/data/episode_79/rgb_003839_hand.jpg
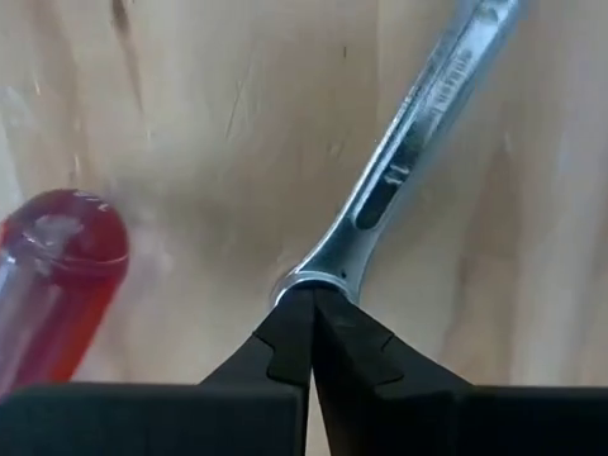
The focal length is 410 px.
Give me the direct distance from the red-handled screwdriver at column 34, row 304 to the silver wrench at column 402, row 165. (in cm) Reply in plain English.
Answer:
I'd say 7.9 centimetres.
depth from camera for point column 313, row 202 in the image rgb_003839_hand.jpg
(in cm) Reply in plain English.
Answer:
Point column 313, row 202 in the image rgb_003839_hand.jpg sits about 8.9 centimetres away.
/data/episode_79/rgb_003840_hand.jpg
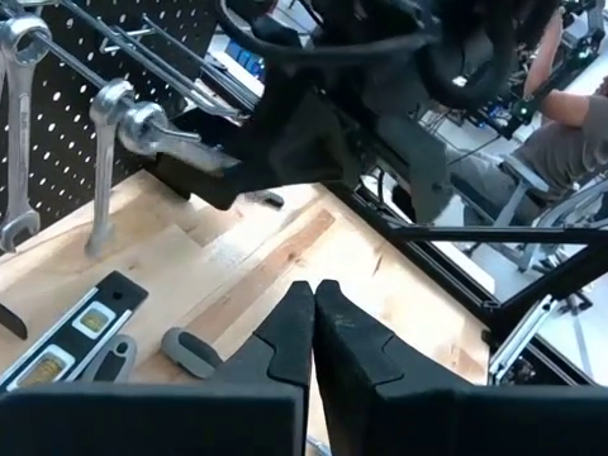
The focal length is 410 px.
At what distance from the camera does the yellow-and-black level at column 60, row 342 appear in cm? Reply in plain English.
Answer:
The depth is 29.8 centimetres.
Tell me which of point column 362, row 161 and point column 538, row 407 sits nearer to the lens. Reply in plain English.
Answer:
I'd say point column 538, row 407.
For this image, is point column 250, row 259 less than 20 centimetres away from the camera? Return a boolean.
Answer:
false
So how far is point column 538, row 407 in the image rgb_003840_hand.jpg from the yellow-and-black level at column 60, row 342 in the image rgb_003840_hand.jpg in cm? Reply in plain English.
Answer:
It's about 34.0 centimetres.
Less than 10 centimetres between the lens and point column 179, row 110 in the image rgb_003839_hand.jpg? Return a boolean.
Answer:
true
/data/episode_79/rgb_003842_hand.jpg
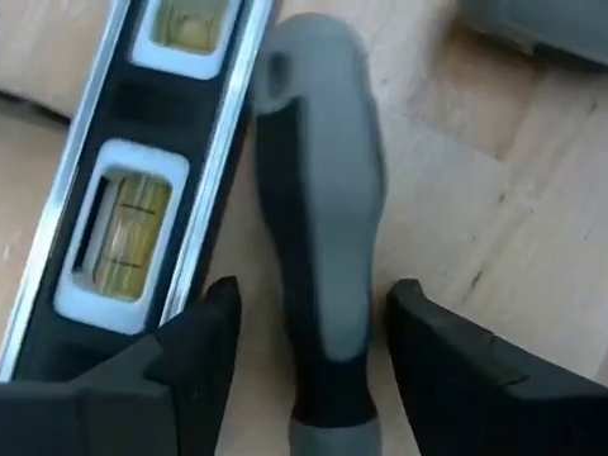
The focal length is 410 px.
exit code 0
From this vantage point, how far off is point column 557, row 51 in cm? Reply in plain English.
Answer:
Its depth is about 10.1 centimetres.
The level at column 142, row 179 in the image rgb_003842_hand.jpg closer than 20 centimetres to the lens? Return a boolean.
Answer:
true
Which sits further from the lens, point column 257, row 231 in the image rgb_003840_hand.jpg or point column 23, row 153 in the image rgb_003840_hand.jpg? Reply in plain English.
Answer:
Point column 257, row 231 in the image rgb_003840_hand.jpg is deeper.
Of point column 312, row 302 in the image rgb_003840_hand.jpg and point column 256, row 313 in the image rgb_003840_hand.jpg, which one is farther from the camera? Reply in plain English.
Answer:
It's point column 256, row 313 in the image rgb_003840_hand.jpg.
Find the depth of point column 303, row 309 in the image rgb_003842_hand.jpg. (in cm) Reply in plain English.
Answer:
The camera is 8.7 centimetres from point column 303, row 309 in the image rgb_003842_hand.jpg.
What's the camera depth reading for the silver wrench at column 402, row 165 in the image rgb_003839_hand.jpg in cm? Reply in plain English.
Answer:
About 8.6 centimetres from the camera.
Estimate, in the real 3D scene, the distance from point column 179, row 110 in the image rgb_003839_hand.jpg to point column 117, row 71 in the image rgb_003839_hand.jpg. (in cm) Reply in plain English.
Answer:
Around 1.5 centimetres.
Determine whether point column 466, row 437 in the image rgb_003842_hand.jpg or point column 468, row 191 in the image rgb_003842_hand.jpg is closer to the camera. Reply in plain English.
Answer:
I'd say point column 466, row 437 in the image rgb_003842_hand.jpg.
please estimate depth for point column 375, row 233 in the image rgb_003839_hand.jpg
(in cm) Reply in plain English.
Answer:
That's 9.1 centimetres.
